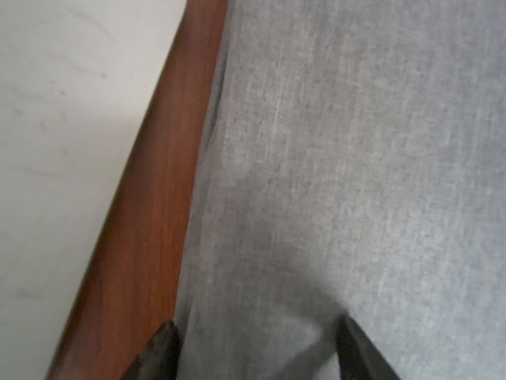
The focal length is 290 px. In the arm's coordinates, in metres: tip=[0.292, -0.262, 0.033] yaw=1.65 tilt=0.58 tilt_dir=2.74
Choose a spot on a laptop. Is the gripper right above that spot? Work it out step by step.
Laptop: pixel (19, 14)
Spot straight below the gripper: (262, 326)
Error right in the picture ≈ -0.073 m
Error up in the picture ≈ 0.093 m
Picture right, in the arm's axes = (cos(yaw), sin(yaw)) = (cos(1.65), sin(1.65)) = (-0.079, 0.997)
Picture up, in the arm's axes = (-sin(yaw), cos(yaw)) = (-0.997, -0.079)
Move = error right * picture right + error up * picture up = -0.073 * (-0.079, 0.997) + 0.093 * (-0.997, -0.079) = (-0.087, -0.080) m
New position = tip + move = (0.292, -0.262) + (-0.087, -0.080) = (0.205, -0.342) m
Distance to move = sqrt((-0.087)^2 + (-0.080)^2) = 0.118 m
Lined up (within 0.02 m)? 0.118 >= 0.02, so no
